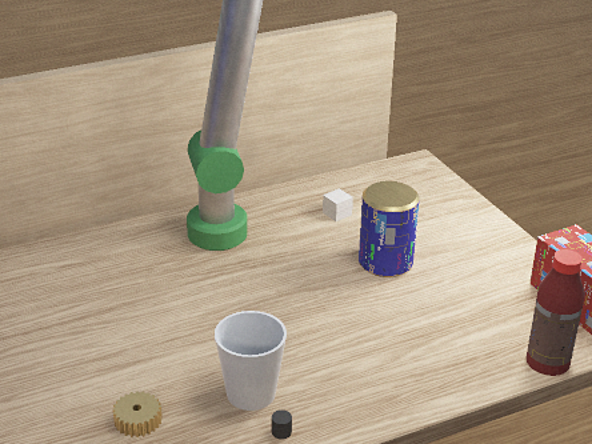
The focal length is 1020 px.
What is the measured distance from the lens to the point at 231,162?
4.380 ft

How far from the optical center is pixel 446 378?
3.912ft

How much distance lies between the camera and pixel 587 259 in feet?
4.159

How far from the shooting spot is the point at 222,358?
1107mm

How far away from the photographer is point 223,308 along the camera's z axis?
4.247 feet

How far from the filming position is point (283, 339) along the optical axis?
1.107 meters

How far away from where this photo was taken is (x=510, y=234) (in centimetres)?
145.0

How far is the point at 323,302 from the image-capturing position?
131.0 cm
